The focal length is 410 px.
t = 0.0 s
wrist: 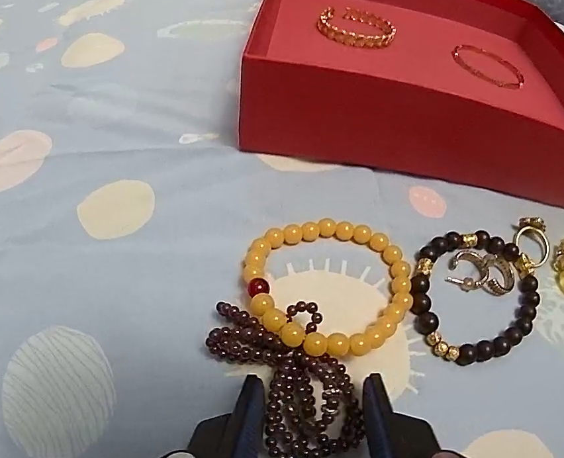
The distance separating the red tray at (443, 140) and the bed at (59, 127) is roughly 0.19 metres.
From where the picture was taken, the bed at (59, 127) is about 0.19 metres away.
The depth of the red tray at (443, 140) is 0.17 metres.
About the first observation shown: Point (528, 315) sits 0.14 metres from the camera.
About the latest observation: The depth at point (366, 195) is 0.18 metres.
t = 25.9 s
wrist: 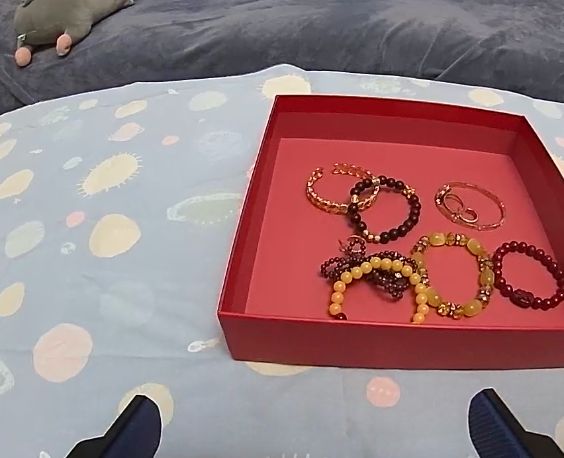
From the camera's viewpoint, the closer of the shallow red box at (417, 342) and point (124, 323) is the shallow red box at (417, 342).
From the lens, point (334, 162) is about 0.37 metres away.
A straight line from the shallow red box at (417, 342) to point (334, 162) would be 0.21 metres long.
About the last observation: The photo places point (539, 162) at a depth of 0.30 metres.
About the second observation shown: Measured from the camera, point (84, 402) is 0.22 metres away.
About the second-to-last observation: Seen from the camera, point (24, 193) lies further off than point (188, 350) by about 0.04 metres.
